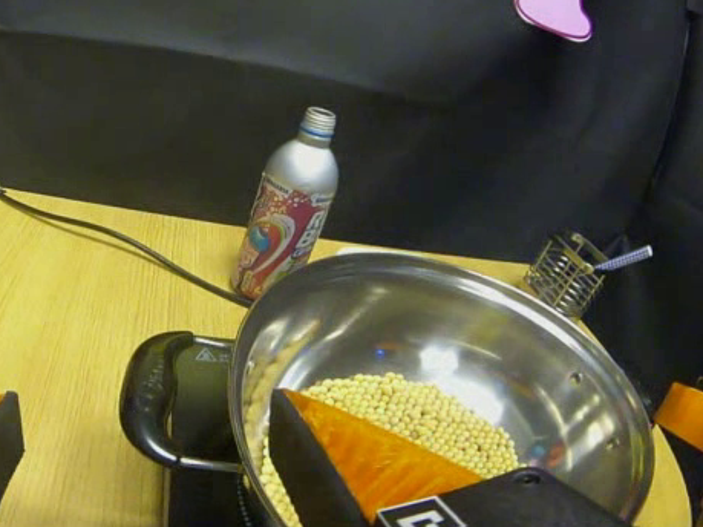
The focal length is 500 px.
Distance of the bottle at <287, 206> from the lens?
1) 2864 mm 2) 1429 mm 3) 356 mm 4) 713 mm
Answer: 3) 356 mm
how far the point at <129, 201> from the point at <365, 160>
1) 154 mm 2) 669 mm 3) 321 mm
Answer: 3) 321 mm
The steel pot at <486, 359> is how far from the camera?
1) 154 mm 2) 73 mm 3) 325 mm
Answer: 3) 325 mm
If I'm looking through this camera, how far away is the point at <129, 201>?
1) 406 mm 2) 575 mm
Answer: 2) 575 mm
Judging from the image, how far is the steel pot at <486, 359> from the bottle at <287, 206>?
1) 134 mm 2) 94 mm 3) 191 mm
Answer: 3) 191 mm
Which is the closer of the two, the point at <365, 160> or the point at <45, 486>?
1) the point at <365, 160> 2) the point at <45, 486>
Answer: 2) the point at <45, 486>
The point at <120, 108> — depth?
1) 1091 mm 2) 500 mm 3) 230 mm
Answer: 2) 500 mm
